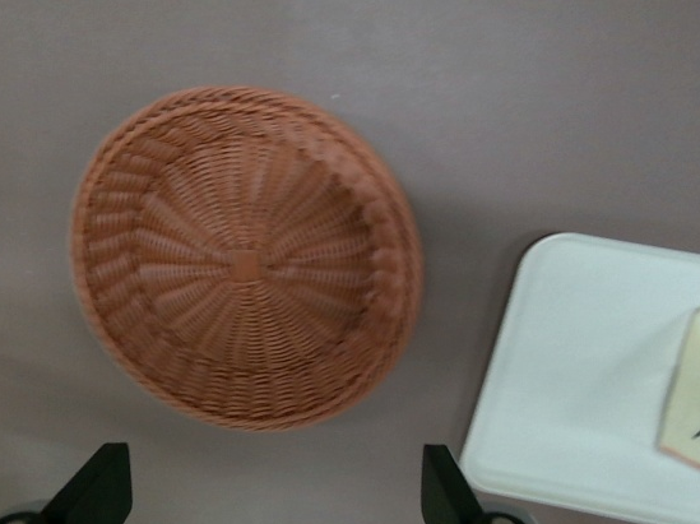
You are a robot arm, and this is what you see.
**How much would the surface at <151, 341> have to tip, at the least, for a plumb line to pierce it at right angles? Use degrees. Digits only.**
54

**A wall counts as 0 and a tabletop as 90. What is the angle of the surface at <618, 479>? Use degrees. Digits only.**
90

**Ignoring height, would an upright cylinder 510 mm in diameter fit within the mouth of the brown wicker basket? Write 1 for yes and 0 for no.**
0

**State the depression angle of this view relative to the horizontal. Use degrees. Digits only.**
73

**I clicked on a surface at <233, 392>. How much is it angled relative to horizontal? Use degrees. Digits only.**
56

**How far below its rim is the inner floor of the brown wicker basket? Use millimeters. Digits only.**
47

